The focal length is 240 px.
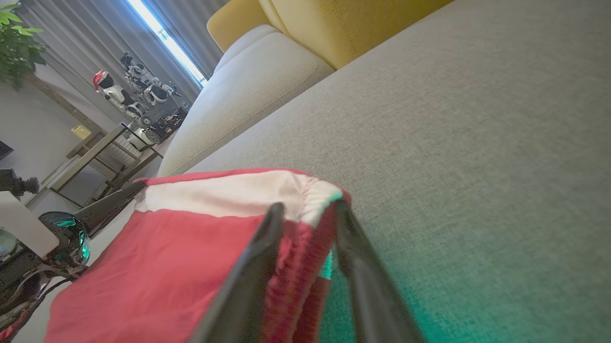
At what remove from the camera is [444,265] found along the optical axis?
0.334ft

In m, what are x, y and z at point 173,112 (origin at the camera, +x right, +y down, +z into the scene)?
(-1.732, -1.027, 3.057)

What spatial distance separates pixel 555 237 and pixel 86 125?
3888 millimetres

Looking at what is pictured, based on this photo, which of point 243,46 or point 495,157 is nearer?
point 495,157

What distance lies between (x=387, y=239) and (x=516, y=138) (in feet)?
0.283

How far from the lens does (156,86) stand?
2.936 meters

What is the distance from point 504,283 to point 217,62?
3904 mm

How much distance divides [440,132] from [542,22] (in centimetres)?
13.7

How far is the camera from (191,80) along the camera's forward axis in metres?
3.352

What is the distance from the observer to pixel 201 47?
10.309 ft

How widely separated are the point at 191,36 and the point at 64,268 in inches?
147.93

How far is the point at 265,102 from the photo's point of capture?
54.5cm

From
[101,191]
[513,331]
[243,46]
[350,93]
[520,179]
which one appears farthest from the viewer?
[101,191]

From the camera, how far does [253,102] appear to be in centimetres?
56.0

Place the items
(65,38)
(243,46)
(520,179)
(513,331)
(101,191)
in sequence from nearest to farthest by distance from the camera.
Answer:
1. (513,331)
2. (520,179)
3. (243,46)
4. (101,191)
5. (65,38)

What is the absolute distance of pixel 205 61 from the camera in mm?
3239

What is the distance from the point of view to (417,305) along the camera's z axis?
98 mm

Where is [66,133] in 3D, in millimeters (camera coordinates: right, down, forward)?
(-2833, -681, 2655)

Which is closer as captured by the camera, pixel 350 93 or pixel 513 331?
pixel 513 331

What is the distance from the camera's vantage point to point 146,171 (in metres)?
2.312

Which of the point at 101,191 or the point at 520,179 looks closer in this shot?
the point at 520,179

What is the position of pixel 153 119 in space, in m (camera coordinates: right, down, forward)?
(-1.967, -0.917, 2.994)
